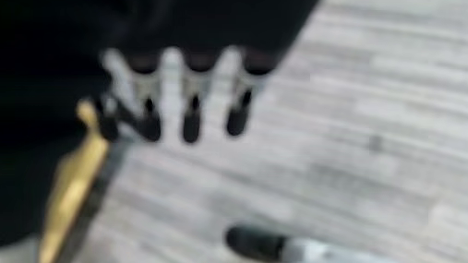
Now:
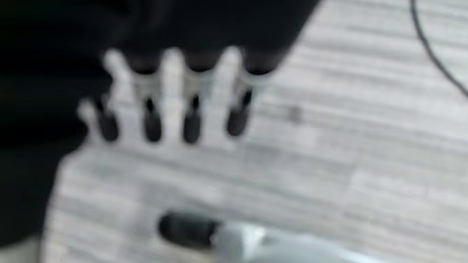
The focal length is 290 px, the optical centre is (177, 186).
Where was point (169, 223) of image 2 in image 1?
[236, 234]
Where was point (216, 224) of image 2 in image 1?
[284, 240]
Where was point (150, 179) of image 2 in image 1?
[222, 190]
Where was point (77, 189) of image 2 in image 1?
[152, 192]
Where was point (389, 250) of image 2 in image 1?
out of view
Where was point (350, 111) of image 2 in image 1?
[434, 144]
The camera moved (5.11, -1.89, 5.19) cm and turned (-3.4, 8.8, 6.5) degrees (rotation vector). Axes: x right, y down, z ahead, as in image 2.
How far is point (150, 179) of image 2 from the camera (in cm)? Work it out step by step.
In image 1: (222, 190)
Lens distortion: small
With the camera's turn undone = (222, 190) rotated by (3.4, -8.8, -6.5) degrees = (176, 170)
Disparity in x = 176 - 150 = 26 px
Pixels from centre = 176 - 177 = -1 px
Depth = (focal length × move right - pixels from centre × move ahead) / disparity = (290 × 5.11 - (-1) × 5.19) / 26 = (1481.9 - (-5.19)) / 26 = 1487.09 / 26 = 57.2 cm
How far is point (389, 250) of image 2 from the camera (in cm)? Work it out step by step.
In image 1: out of view, so can't triangulate
Estimated depth ≈ 47.2 cm
